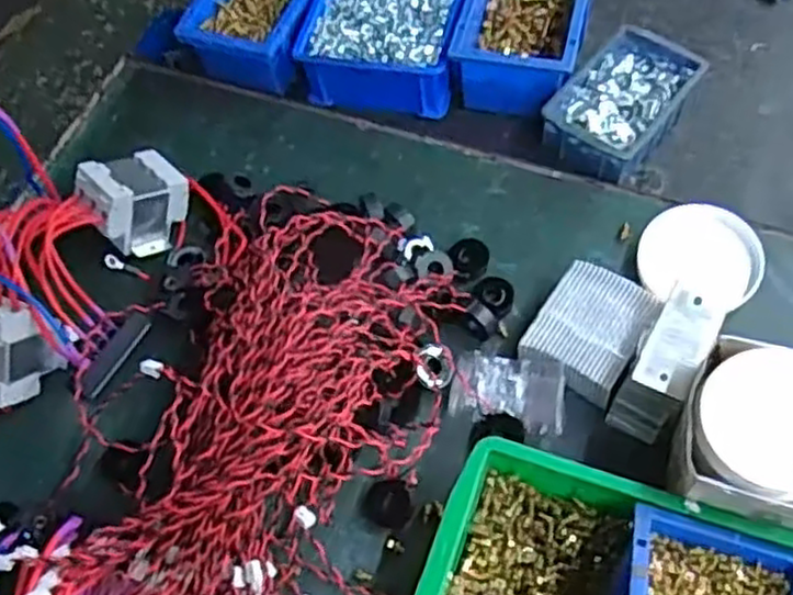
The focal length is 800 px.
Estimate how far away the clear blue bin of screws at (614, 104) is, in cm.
74.9
